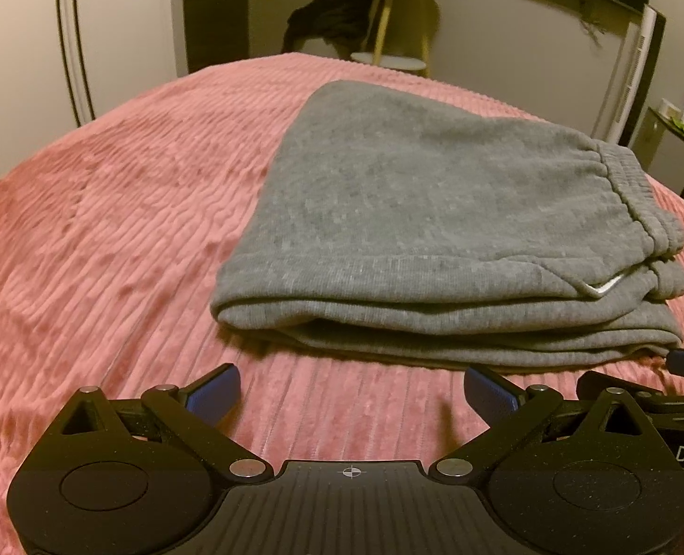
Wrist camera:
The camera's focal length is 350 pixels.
Input: Given point (x=377, y=428) and point (x=387, y=63), return the one farther from the camera.
Output: Point (x=387, y=63).
Input: Give an estimate of the distance between point (x=128, y=146) and point (x=79, y=158). I need it in cm.
Output: 7.2 cm.
Input: Determine whether point (x=409, y=412) is positioned at a distance of less than 40 cm from the camera. Answer yes or no.
Output: Yes.
Input: Out of point (x=128, y=146) and point (x=505, y=113), which is closer in?
Output: Point (x=128, y=146).
